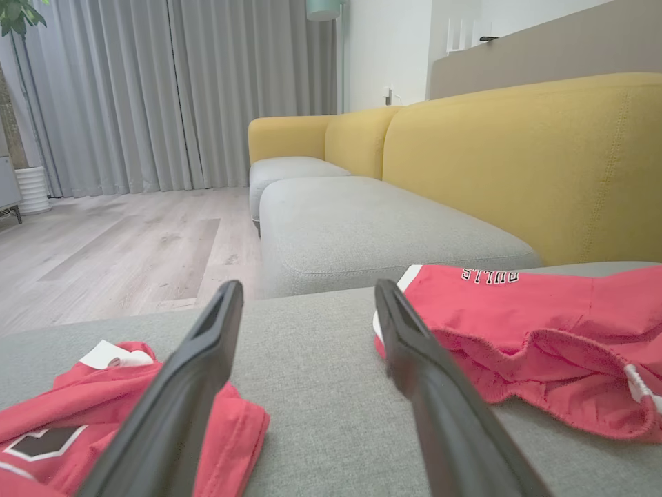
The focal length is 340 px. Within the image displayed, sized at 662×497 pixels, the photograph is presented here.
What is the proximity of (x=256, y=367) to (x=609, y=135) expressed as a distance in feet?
2.44

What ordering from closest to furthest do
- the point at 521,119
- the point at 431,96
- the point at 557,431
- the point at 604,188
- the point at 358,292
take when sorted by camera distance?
the point at 557,431, the point at 358,292, the point at 604,188, the point at 521,119, the point at 431,96

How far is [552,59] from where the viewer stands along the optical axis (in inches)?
43.07

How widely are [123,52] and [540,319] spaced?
3736 mm

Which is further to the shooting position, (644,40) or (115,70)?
(115,70)

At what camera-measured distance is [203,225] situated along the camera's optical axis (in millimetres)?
2082

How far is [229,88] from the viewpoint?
318.6 centimetres

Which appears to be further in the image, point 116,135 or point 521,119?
point 116,135

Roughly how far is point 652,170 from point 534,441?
0.68m

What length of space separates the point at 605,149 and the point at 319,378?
700mm

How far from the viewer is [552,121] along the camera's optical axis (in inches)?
29.49

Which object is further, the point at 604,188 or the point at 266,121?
the point at 266,121

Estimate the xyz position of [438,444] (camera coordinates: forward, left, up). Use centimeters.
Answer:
(7.4, -2.4, -4.3)

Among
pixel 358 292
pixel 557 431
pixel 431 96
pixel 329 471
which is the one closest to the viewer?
pixel 329 471

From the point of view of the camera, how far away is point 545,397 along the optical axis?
0.24 metres

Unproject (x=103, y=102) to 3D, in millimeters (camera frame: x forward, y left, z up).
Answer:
(2946, 2077, 1342)

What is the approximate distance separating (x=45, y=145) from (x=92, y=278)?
99.35 inches

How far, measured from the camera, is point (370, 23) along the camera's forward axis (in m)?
2.43

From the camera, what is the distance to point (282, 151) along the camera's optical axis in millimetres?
2699

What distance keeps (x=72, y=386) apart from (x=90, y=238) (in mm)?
2057

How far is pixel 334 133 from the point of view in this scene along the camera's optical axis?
241.2 centimetres

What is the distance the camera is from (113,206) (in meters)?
2.66

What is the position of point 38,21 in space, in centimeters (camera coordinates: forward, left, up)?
(216.0, 203.1, 159.3)
